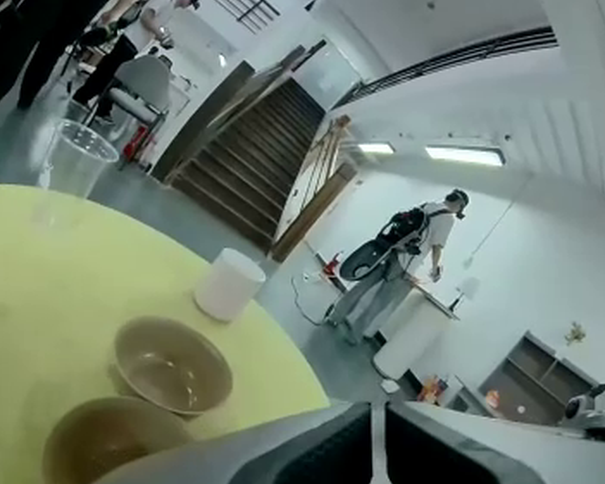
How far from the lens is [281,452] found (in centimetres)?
6.3

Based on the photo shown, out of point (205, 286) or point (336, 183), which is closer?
point (205, 286)

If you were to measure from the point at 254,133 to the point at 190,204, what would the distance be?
170.8 cm

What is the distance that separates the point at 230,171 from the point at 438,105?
93.32 inches

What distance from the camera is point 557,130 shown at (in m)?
1.44

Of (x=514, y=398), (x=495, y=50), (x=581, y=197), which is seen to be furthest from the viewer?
(x=495, y=50)

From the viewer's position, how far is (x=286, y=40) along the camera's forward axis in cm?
294.1

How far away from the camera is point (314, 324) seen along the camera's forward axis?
1.99 metres

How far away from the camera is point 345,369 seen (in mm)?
1626

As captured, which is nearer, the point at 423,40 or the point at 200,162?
the point at 200,162

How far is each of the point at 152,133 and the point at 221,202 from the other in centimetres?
88.3

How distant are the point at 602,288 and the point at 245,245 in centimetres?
298.4

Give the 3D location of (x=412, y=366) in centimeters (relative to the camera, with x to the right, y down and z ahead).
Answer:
(92.8, 108.8, 196.8)

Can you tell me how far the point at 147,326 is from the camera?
242mm

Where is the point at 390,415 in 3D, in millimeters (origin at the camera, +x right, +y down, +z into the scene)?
(30, 66, 81)

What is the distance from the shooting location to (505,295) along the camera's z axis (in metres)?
1.65

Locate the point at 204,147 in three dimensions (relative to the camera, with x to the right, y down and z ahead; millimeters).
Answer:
(-1087, -1030, 2875)

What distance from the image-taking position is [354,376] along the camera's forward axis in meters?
1.59

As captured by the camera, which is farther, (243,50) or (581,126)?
(243,50)

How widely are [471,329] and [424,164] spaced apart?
9.021 feet

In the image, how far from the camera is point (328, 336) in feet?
6.39

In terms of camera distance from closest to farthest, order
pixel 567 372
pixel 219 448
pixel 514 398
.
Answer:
pixel 219 448 → pixel 567 372 → pixel 514 398

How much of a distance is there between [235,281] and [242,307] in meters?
0.05
